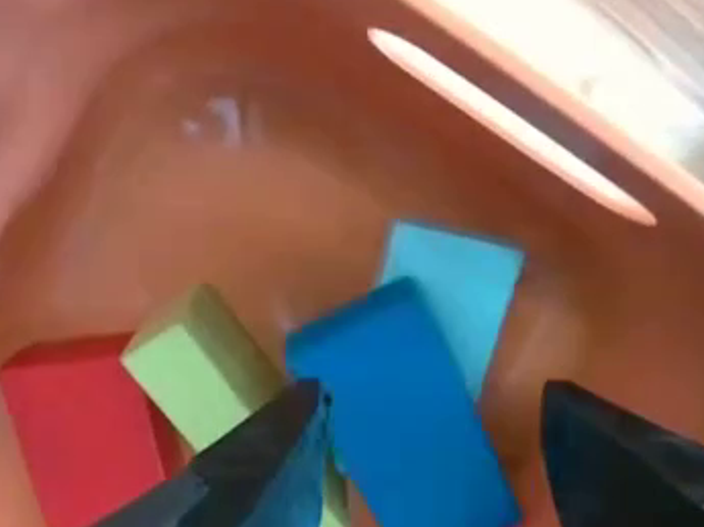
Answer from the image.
In the photo, is the blue block at (409, 415) right or left of the orange tray at (694, 231)? Answer: left
Is the orange tray at (694, 231) farther from the camera or closer to it than the blue block at (409, 415)? Answer: closer
For the blue block at (409, 415) to reach the orange tray at (694, 231), which vertical direction in the image does it need to move? Answer: up
